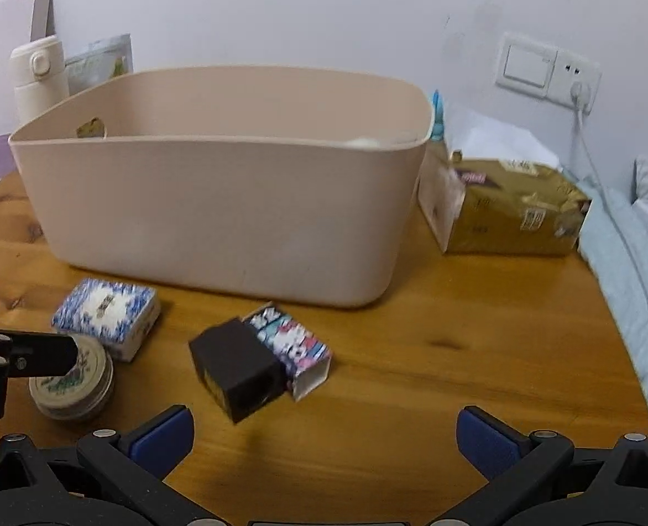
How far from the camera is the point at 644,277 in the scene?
1.087ft

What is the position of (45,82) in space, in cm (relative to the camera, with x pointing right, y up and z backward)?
(-29.3, 20.3, -33.8)

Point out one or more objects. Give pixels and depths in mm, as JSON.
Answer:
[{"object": "black box", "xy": [238, 368], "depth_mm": 193}]

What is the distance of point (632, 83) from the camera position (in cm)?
49.9

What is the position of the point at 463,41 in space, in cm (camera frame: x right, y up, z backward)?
(20.5, 34.1, -53.8)

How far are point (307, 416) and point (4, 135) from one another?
810 millimetres

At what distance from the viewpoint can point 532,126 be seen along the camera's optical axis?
59.3cm

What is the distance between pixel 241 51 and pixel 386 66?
0.228m

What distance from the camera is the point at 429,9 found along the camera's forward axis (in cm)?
51.7

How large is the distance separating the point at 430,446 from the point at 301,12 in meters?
0.603

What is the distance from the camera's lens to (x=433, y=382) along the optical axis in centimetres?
23.0

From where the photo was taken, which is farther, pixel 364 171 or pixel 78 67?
pixel 78 67

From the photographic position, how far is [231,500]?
0.550 feet

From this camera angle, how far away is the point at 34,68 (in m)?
0.317

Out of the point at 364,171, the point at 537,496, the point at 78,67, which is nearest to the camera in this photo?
the point at 537,496

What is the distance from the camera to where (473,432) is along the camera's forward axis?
0.374 feet

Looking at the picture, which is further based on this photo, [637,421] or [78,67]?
[78,67]

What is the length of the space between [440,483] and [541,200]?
0.237 metres
